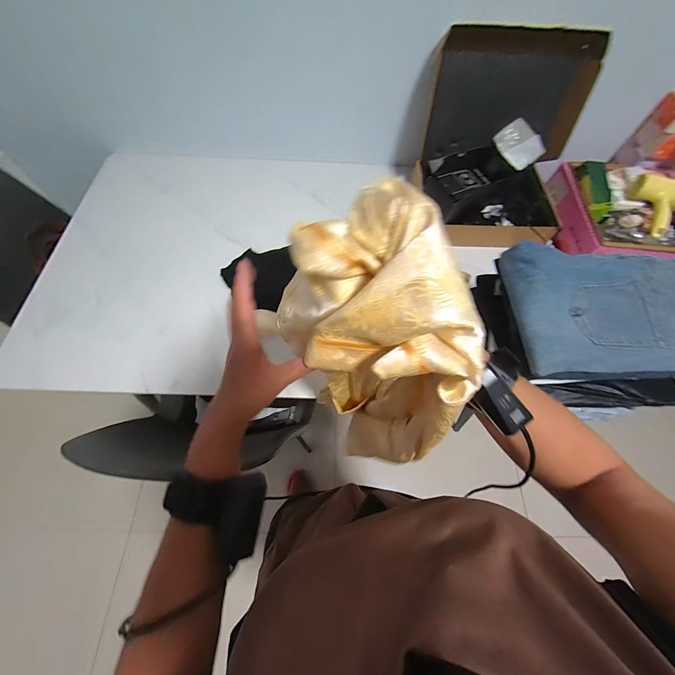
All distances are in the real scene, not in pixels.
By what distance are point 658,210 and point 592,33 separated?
1.416ft

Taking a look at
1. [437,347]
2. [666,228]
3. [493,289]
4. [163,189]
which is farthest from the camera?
[163,189]

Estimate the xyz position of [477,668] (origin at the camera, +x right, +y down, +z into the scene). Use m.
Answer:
(0.076, 0.180, 0.161)

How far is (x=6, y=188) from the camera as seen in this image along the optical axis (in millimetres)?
834

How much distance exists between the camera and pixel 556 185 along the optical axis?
85.9cm

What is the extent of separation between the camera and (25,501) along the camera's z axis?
1.490 meters

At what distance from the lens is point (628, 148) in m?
0.872

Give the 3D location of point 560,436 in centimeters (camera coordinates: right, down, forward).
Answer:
(22.2, 9.9, 29.4)

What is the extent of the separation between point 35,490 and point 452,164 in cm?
237.3

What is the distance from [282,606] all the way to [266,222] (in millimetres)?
845

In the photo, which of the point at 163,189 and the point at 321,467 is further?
the point at 321,467

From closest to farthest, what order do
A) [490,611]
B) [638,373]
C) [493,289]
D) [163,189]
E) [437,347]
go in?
1. [490,611]
2. [437,347]
3. [638,373]
4. [493,289]
5. [163,189]

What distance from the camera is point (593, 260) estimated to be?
1.627 feet

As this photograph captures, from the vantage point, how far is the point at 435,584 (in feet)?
0.670

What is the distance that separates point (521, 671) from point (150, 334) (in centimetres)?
79.7

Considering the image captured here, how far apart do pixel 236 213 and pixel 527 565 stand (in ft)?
3.119

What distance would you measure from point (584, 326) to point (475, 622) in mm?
467

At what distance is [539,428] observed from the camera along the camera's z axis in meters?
0.304

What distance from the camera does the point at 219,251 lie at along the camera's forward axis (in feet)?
2.676

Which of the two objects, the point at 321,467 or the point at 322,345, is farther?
the point at 321,467

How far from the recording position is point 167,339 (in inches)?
27.83

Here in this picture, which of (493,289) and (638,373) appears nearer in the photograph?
(638,373)

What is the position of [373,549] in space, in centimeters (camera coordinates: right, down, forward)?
(3.1, 18.2, 25.3)
